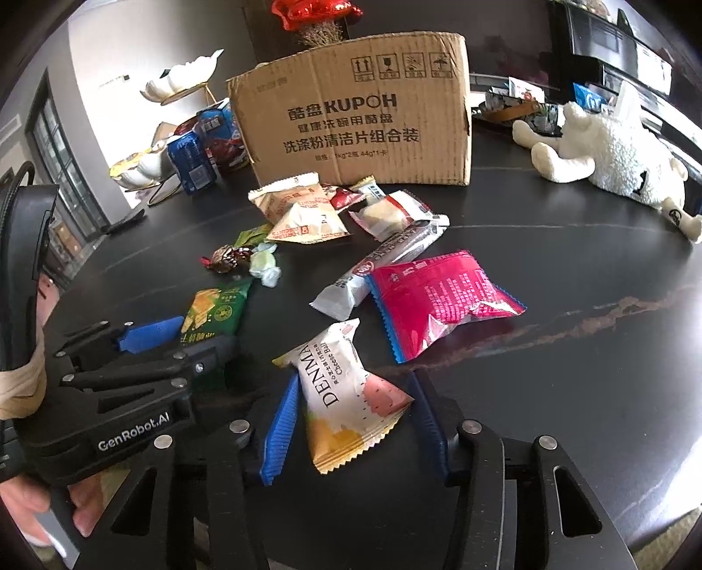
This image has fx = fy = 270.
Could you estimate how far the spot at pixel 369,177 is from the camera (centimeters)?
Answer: 24.5 centimeters
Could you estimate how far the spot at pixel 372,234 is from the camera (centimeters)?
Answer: 20.0 centimeters
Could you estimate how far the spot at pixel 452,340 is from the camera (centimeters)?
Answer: 13.8 centimeters
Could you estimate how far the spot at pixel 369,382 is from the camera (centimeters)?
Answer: 10.7 centimeters
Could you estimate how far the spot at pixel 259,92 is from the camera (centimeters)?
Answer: 18.9 centimeters
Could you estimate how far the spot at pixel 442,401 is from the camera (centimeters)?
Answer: 9.0 centimeters
